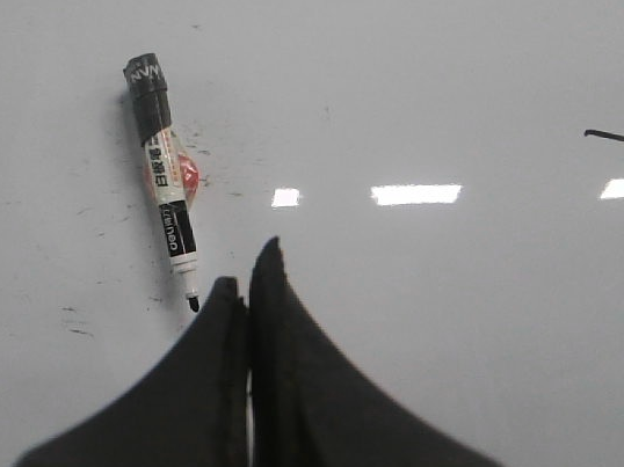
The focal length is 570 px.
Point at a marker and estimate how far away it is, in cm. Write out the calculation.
Pixel: (149, 89)
Edge pixels: (150, 187), (182, 180)
Size in the image = sqrt((182 - 150)**2 + (187 - 180)**2) = 33 px
True size ~ 1.7 cm
Distance from the camera = focal length * true size / size in the image = 570 * 1.7 / 33 = 29.4 cm
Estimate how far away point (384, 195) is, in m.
0.327
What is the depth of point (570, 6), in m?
0.338
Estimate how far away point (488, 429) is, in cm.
31.6
